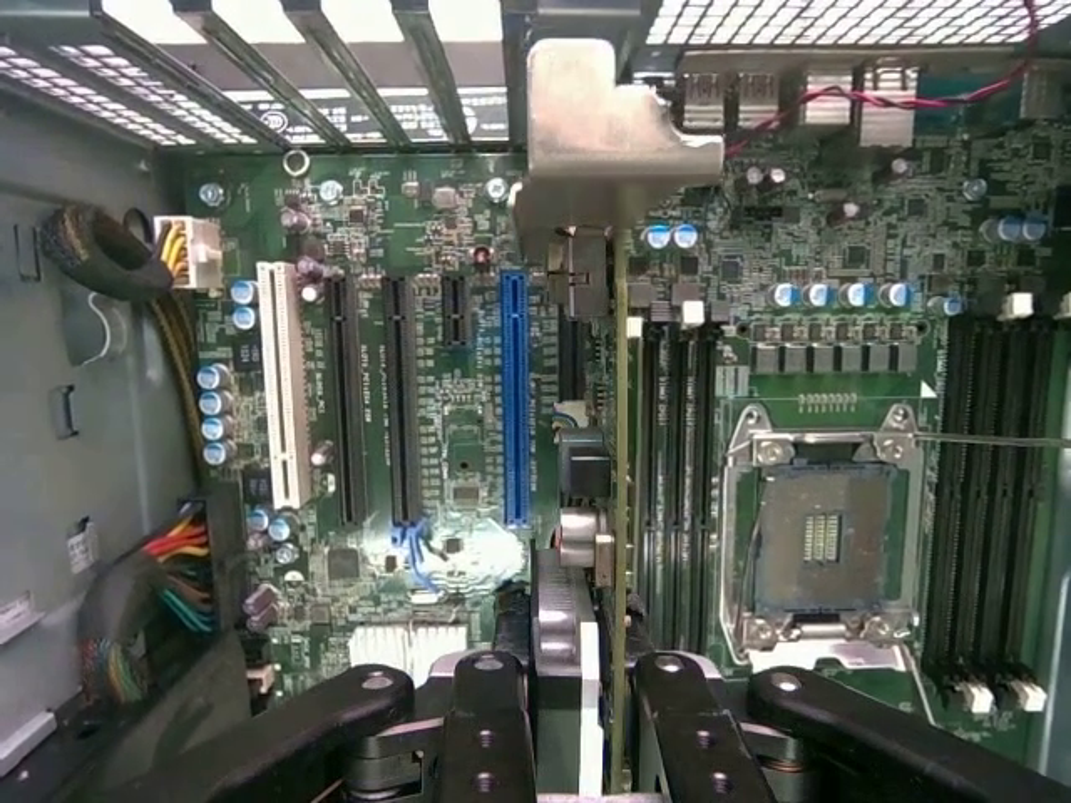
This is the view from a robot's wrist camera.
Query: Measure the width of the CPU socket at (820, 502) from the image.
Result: 77 millimeters.
